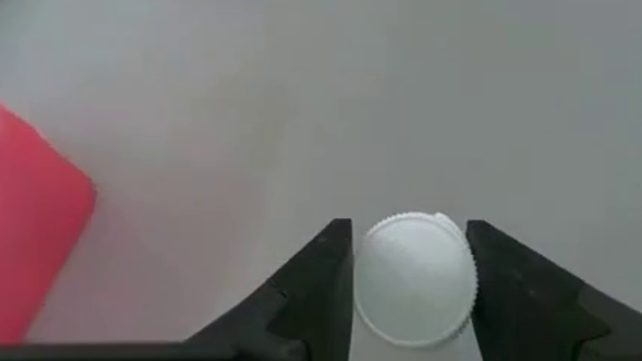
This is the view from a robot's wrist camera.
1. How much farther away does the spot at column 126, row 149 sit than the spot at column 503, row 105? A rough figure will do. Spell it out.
Five centimetres.
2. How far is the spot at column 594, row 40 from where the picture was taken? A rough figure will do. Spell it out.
Twenty-one centimetres.
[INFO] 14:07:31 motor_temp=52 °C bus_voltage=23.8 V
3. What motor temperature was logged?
52 °C
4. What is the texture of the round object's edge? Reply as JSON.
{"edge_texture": "finely ridged"}
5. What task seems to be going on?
The gripper seems to be picking up or placing a round white object.
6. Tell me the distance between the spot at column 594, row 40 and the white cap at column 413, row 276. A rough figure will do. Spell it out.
Seventeen centimetres.
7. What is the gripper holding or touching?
It has a round white object, which looks like a cap, between its two black fingers.
